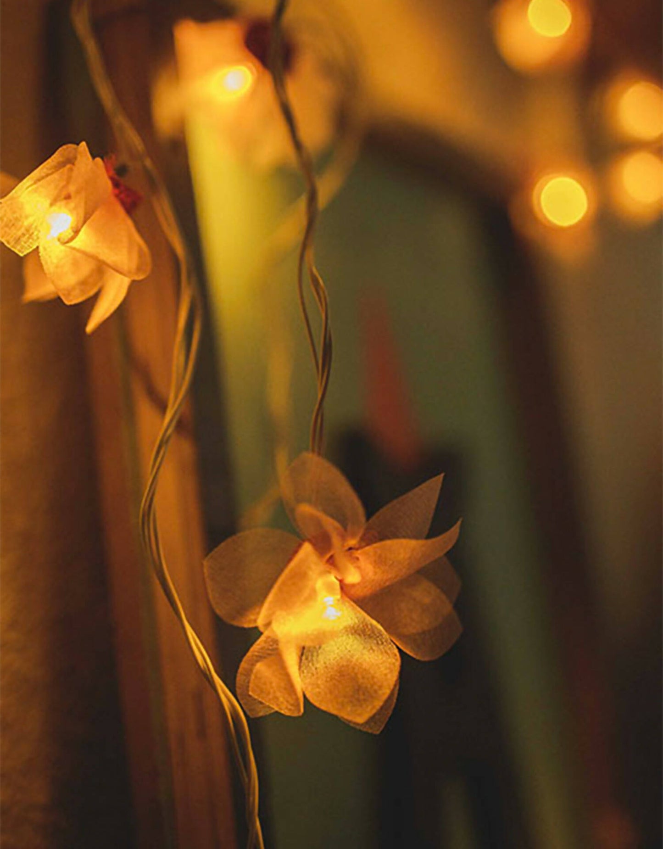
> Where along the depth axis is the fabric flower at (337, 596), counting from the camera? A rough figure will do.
285 mm
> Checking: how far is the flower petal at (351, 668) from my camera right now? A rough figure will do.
283 mm
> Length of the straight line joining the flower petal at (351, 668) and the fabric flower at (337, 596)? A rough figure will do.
17 mm
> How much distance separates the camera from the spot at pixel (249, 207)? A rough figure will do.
386 mm
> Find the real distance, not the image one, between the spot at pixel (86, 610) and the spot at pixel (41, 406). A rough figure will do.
58 mm
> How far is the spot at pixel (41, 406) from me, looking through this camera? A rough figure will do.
332 mm
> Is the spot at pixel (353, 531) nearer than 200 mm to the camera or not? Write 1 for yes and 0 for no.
0
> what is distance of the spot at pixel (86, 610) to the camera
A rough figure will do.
328 mm
